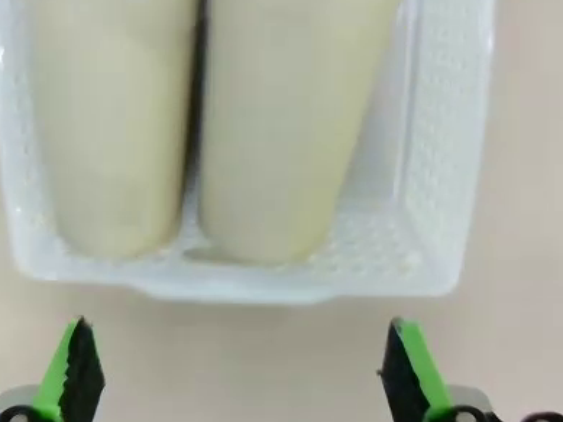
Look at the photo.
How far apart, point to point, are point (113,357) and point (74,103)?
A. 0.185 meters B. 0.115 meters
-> A.
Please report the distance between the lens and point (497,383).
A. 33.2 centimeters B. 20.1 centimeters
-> A.
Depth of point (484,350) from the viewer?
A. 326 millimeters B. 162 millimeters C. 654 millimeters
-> A.
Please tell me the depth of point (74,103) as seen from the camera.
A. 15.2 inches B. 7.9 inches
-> B.
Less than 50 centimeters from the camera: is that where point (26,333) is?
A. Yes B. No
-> A.
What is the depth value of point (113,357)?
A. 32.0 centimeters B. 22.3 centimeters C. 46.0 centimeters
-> A.
